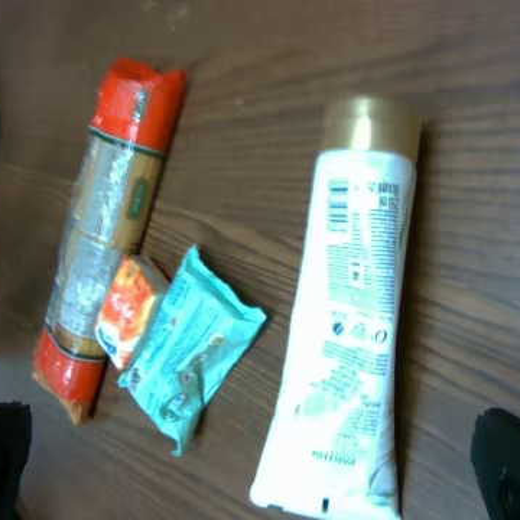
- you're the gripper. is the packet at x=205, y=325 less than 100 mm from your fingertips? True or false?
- false
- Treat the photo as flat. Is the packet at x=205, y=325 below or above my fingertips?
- above
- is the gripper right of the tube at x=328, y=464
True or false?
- false
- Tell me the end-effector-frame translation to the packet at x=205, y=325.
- 3.1 cm left, then 9.4 cm down, then 18.6 cm forward
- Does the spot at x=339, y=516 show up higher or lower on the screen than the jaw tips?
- lower
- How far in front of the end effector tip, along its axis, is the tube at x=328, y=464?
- approximately 9.5 cm
